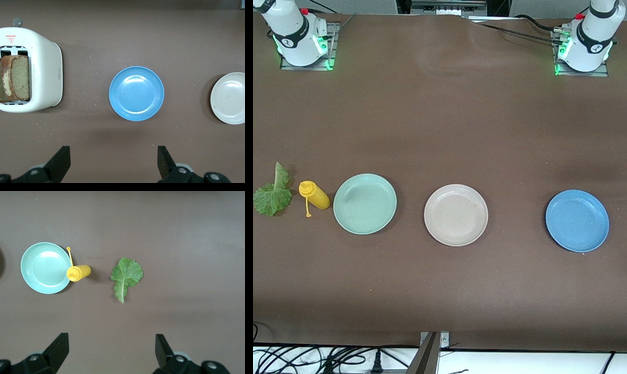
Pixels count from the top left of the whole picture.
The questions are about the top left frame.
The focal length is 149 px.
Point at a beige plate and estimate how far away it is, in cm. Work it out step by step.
Pixel: (229, 98)
Endpoints: (227, 74), (227, 123)
Size in pixels = 123 - 74 = 49 px
Actual size ≈ 18.7 cm
Depth = focal length · actual size / size in pixels = 149 · 18.7 / 49 = 56.9 cm
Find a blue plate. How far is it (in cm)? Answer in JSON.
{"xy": [136, 93], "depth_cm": 54.9}
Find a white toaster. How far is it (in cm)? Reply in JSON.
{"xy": [43, 76], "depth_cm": 39.3}
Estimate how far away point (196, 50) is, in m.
0.557
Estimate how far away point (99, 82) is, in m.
0.546
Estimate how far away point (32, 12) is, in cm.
51.7
